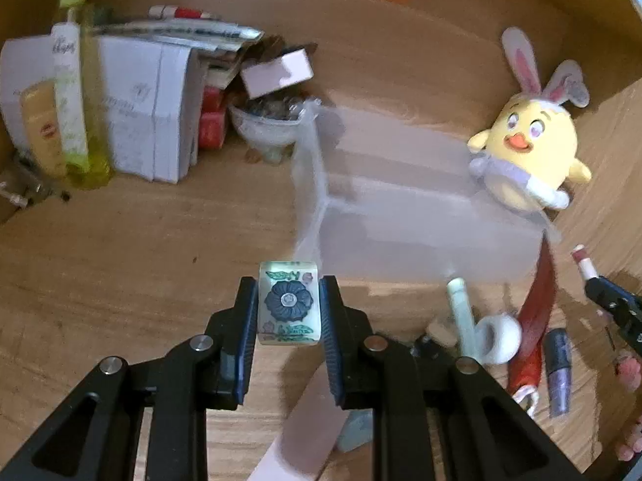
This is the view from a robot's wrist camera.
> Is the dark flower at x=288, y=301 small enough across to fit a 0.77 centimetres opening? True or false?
false
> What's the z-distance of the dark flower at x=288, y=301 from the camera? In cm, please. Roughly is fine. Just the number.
11
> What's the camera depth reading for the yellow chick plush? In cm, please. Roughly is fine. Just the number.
31
